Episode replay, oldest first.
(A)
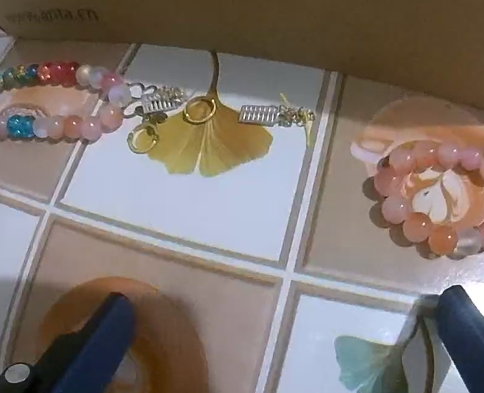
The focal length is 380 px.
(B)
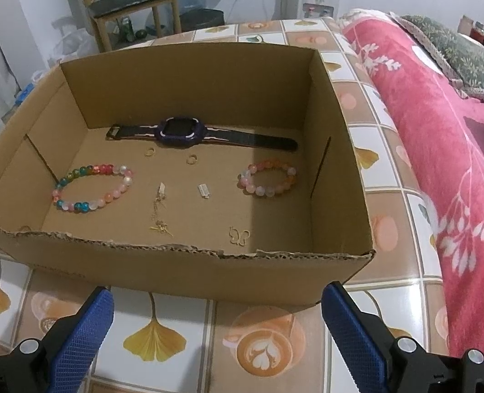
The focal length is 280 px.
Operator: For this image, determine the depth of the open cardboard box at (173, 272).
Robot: about 0.162 m
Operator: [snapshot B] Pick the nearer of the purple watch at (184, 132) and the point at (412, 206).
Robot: the point at (412, 206)
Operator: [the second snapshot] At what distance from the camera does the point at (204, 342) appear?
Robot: about 0.201 m
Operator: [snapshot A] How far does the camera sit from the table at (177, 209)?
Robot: about 0.132 m
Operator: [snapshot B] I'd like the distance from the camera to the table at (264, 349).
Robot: about 0.200 m
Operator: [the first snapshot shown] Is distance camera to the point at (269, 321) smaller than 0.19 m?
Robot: yes
